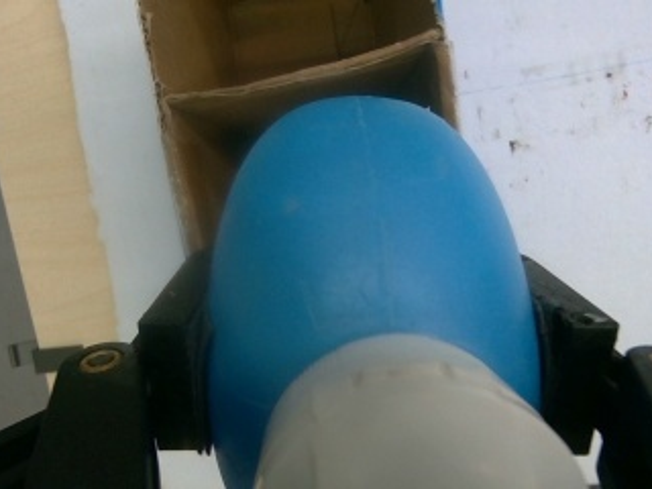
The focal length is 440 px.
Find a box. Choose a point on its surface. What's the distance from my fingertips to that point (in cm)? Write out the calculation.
Where the fingertips would meet: at (349, 273), depth ≈ 11.4 cm
Box: at (249, 56), depth ≈ 30.5 cm
Forward = object depth - fingertip depth = 30.5 - 11.4 = 19.1 cm
Right of the fingertips ≈ -5.3 cm
Down from the fingertips ≈ -13.8 cm
Distance = √(forward² + right² + down²) = √(19.1² + (-5.3)² + (-13.8)²) = 24.2 cm
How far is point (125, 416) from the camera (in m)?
0.061
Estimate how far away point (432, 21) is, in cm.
14.5
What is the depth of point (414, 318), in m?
0.072
